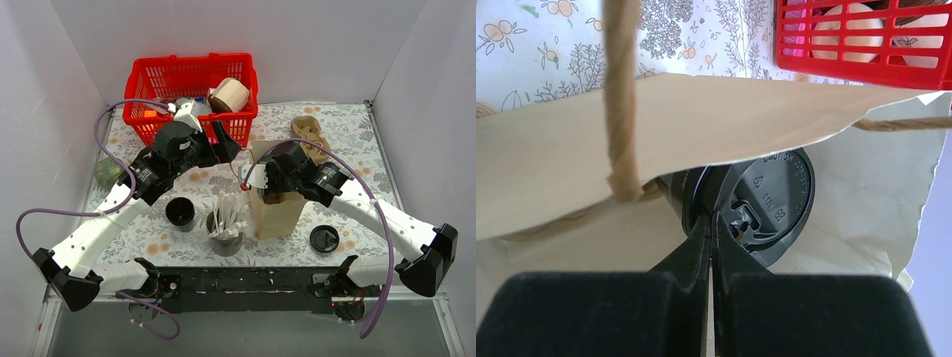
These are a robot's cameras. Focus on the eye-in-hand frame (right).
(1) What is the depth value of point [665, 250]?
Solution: 0.288 metres
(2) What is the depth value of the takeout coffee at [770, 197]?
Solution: 0.169 metres
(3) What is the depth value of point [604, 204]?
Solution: 0.295 metres
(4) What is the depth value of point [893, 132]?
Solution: 0.142 metres
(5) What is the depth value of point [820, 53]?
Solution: 0.339 metres
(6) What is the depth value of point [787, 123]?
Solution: 0.108 metres
